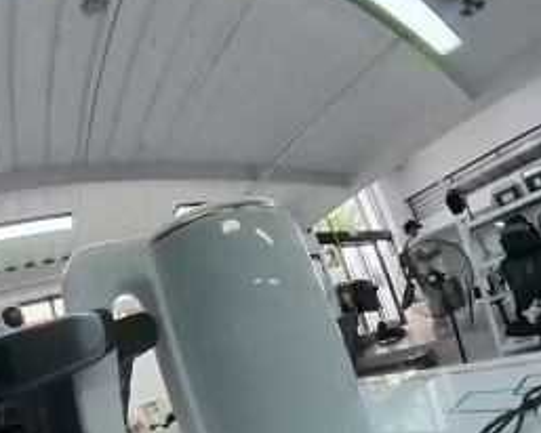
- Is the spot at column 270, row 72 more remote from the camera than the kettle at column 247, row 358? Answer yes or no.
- Yes
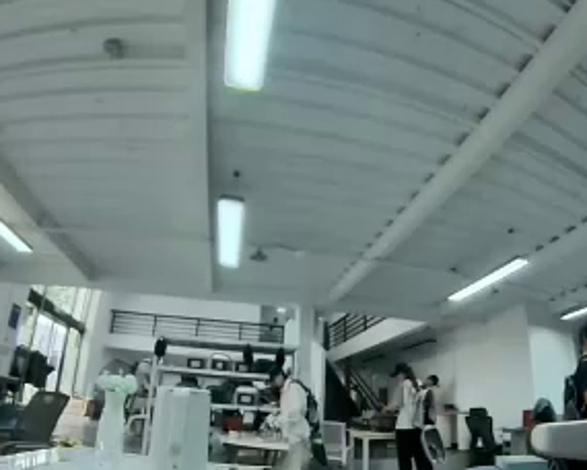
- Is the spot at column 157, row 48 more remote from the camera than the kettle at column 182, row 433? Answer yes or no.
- Yes
